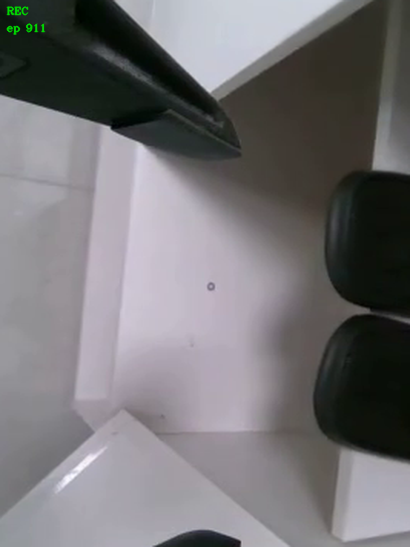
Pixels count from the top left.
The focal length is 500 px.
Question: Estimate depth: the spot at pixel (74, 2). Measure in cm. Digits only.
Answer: 7.6

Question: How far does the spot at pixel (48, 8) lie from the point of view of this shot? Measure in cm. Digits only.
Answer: 7.1

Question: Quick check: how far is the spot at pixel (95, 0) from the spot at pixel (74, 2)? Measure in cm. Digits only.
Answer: 0.4

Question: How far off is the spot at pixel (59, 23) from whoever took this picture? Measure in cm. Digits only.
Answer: 7.3

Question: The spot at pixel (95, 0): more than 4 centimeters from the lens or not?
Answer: Yep.

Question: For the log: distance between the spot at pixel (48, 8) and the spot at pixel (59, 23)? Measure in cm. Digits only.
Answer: 0.2

